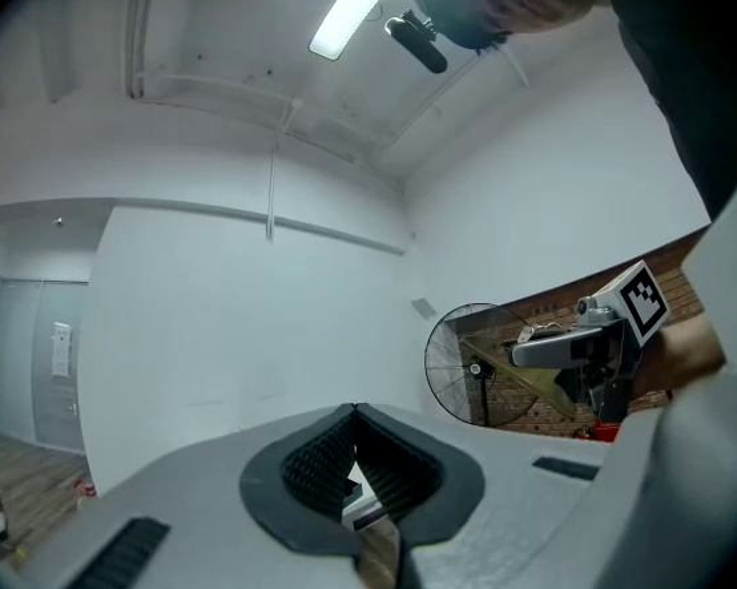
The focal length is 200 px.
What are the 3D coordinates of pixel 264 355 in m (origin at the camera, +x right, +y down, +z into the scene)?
(-0.551, 0.323, 0.950)

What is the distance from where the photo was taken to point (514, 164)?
1.343m

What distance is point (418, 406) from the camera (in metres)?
1.469

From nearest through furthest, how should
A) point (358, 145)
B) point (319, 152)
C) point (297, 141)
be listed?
point (297, 141), point (319, 152), point (358, 145)

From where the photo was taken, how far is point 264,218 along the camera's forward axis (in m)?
1.172

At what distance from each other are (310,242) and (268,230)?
30.4 centimetres

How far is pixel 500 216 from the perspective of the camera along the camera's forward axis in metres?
1.427

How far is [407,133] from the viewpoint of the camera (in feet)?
5.744

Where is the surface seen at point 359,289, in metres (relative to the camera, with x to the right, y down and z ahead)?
(-0.063, -0.040, 1.489)

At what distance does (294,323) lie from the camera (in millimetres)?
1109

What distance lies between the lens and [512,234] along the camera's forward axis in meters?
1.348

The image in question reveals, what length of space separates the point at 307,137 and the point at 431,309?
197.2cm

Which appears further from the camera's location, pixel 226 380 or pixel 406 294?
pixel 406 294

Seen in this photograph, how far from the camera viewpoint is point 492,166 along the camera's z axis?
148.3cm

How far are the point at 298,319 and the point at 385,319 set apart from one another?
68.0 centimetres

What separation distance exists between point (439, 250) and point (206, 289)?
1.809 m

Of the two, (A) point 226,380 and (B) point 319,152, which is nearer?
(A) point 226,380

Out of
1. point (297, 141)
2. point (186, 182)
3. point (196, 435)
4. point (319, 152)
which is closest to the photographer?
point (196, 435)

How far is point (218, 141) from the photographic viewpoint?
3.526 ft

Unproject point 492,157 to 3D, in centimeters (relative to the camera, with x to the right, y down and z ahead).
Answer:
(112.6, -122.9, 148.3)

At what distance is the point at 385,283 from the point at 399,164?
146.2 centimetres

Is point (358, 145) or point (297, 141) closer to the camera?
point (297, 141)

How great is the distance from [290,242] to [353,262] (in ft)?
1.617
